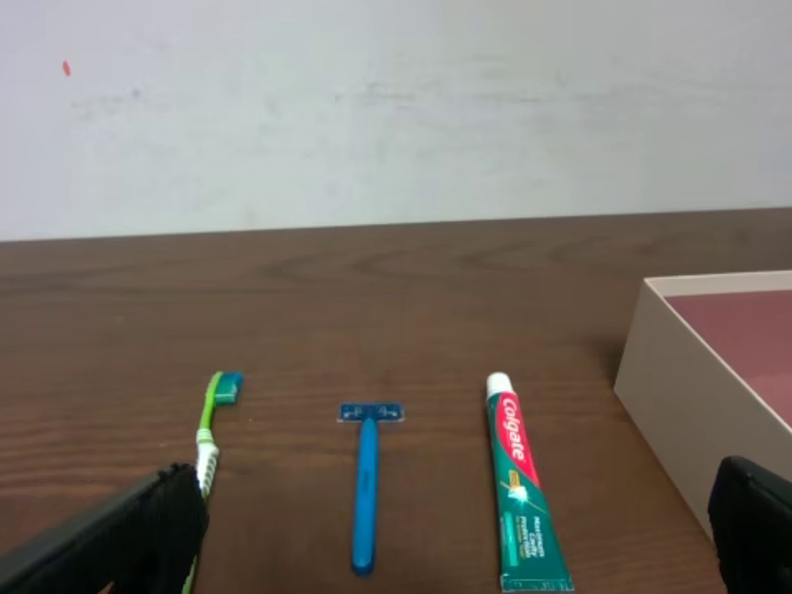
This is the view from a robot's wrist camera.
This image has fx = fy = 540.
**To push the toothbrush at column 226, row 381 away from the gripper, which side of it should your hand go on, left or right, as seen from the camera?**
right

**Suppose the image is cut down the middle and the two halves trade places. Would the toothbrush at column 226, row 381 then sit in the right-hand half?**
yes

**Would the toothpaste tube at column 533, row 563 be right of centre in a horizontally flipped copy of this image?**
no

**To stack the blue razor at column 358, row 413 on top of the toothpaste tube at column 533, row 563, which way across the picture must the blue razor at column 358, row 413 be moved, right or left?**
right

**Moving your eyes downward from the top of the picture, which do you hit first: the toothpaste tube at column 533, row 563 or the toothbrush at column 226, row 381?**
the toothbrush

